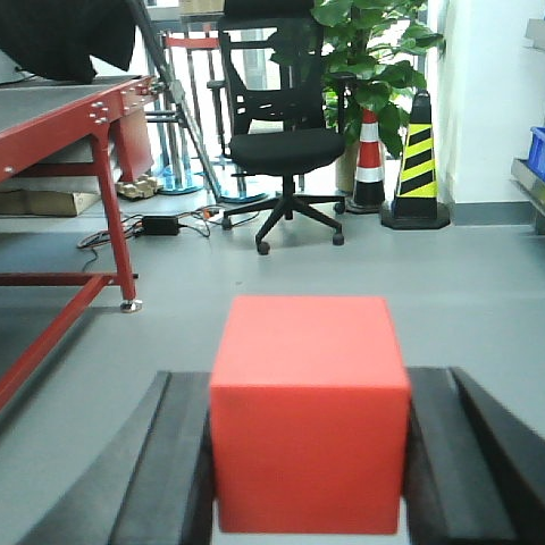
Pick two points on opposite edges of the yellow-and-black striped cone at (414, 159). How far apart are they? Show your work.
Physical span ~ 61.1 cm
Opposite edges: (414, 97), (414, 228)
Span in the image = 228 - 97 = 131 px
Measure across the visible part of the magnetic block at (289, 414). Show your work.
Physical span ~ 3.2 cm
Opposite edges: (210, 414), (408, 414)
Span in the image = 408 - 210 = 198 px
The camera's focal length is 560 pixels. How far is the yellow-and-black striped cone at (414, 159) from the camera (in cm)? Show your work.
Depth = focal length * physical span / span in the image = 560 * 61.1 / 131 = 261.2 cm
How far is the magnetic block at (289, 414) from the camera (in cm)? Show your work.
Depth = focal length * physical span / span in the image = 560 * 3.2 / 198 = 9.1 cm
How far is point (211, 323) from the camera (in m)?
2.043
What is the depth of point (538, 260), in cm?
231.4
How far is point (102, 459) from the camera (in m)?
0.086
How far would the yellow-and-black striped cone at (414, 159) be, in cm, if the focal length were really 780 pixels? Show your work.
Depth = focal length * physical span / span in the image = 780 * 61.1 / 131 = 363.8 cm
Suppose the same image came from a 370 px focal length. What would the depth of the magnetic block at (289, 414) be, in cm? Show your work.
Depth = focal length * physical span / span in the image = 370 * 3.2 / 198 = 6.0 cm
